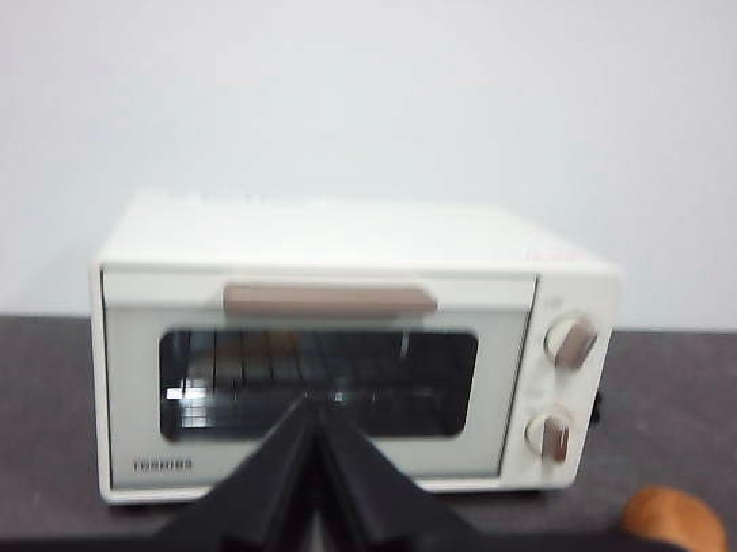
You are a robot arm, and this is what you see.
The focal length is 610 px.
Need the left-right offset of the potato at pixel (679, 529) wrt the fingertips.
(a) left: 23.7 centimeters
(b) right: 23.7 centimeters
(b)
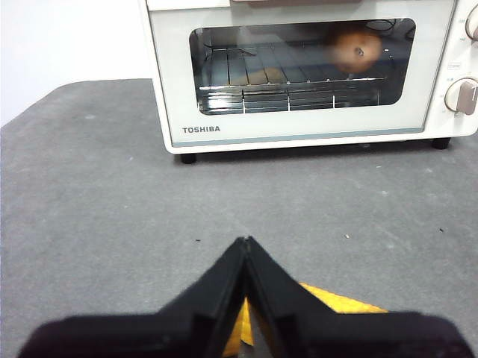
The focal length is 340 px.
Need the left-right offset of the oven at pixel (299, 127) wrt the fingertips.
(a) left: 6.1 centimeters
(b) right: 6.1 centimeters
(b)
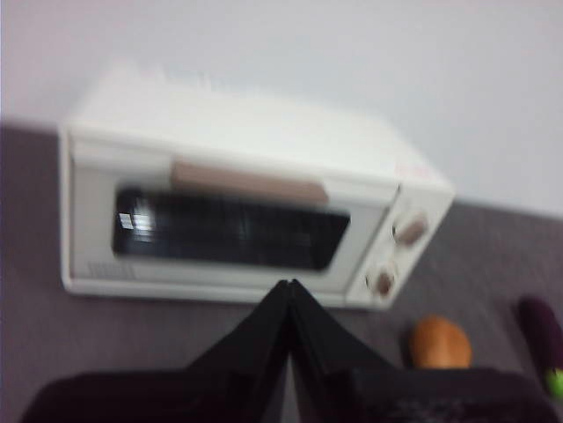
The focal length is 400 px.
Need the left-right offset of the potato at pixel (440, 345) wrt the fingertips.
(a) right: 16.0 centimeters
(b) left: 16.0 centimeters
(a)
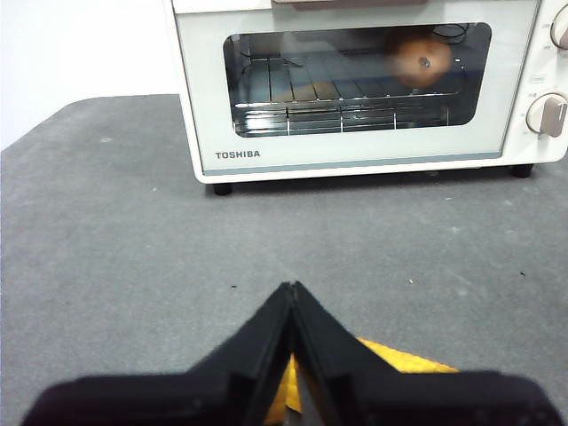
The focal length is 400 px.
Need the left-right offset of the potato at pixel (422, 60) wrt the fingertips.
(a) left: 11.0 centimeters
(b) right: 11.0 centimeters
(b)
